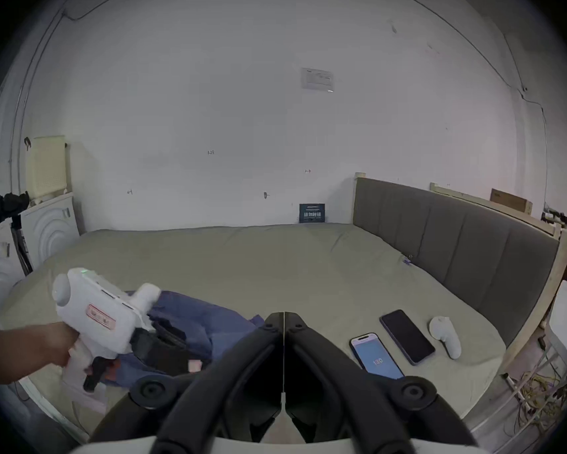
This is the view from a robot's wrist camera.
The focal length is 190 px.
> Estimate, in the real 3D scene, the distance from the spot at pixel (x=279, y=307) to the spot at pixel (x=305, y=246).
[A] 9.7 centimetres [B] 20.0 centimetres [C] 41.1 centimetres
[C] 41.1 centimetres
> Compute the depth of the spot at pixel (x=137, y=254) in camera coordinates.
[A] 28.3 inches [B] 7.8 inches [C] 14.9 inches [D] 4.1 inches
[A] 28.3 inches
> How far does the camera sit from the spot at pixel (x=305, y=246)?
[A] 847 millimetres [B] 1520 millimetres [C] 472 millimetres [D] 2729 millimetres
[A] 847 millimetres
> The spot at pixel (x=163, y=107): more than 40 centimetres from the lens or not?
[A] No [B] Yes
[B] Yes
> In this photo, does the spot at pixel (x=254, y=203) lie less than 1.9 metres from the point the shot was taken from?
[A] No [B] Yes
[B] Yes
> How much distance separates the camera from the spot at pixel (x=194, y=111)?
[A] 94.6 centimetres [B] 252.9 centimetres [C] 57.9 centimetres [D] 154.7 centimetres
[A] 94.6 centimetres
